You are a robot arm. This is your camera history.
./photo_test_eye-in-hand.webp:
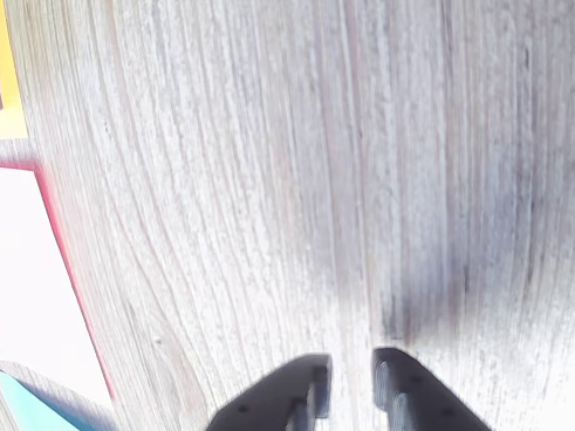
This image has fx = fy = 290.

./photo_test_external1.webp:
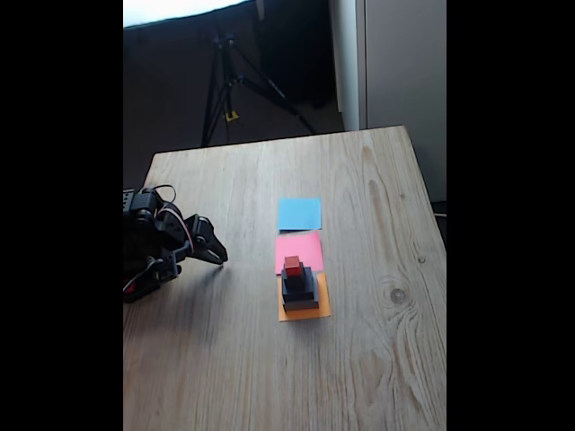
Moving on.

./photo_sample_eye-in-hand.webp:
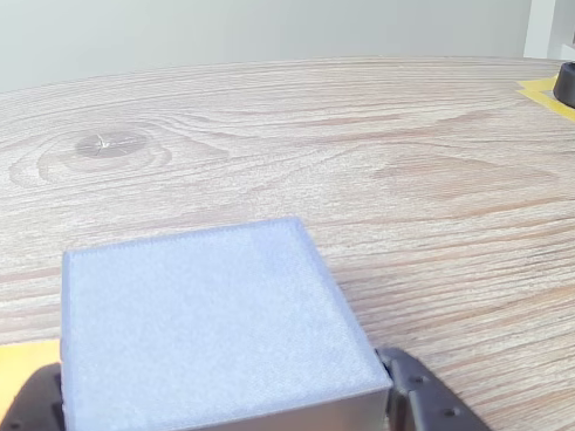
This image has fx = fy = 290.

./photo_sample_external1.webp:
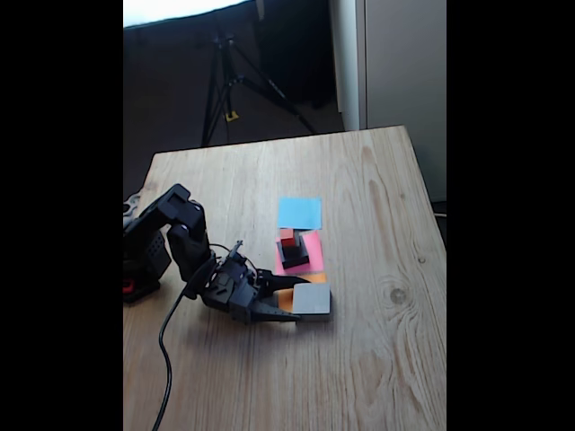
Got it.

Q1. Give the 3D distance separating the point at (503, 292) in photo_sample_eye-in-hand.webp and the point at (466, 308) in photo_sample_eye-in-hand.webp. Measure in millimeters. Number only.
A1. 26

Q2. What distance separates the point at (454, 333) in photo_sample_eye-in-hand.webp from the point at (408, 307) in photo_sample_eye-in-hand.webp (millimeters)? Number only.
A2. 24

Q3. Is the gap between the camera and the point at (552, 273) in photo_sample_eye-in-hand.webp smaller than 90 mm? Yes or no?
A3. no

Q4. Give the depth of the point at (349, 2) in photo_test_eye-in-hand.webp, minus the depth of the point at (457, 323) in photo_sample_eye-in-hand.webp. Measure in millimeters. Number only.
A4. -40

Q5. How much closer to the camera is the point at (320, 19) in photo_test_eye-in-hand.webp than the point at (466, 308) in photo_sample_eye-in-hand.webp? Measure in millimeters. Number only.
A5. 41

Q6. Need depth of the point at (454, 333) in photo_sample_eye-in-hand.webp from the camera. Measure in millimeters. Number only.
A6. 131

